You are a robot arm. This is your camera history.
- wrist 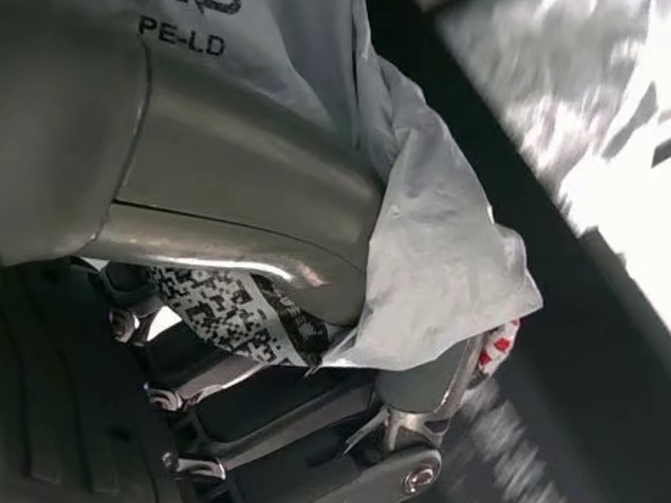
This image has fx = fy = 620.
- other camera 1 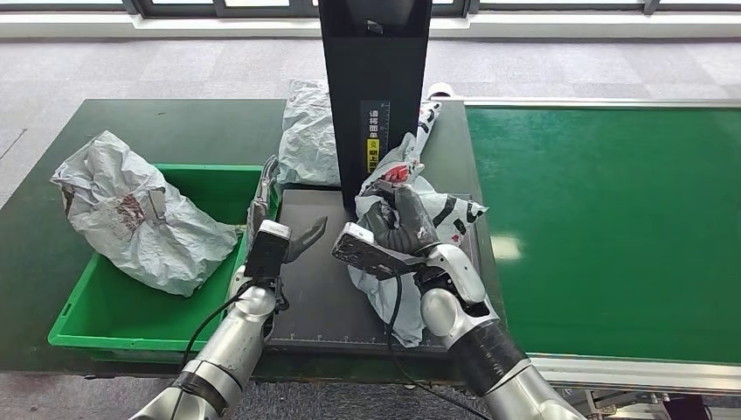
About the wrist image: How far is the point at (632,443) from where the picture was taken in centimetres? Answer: roughly 22.6 centimeters
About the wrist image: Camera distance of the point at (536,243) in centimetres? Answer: roughly 26.7 centimeters
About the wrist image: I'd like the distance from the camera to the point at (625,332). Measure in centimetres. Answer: roughly 24.3 centimeters
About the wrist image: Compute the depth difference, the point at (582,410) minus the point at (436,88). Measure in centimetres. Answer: roughly -7.4 centimeters
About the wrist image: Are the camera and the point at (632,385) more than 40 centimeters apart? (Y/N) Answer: N
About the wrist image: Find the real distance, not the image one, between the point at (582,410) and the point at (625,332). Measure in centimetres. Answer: roughly 3.7 centimeters
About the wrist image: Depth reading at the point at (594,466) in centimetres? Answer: roughly 22.6 centimeters
